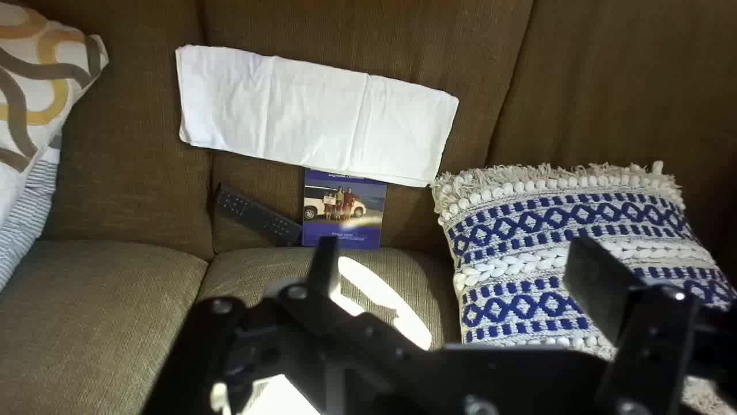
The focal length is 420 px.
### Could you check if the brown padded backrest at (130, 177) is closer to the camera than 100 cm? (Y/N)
Y

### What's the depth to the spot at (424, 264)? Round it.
82 cm

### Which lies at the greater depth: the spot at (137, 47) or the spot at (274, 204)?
the spot at (274, 204)

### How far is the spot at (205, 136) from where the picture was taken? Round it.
76 cm

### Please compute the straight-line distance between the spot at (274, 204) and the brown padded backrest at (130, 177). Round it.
27 cm

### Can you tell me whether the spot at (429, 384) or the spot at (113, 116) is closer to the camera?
the spot at (429, 384)

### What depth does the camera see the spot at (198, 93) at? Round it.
73 cm

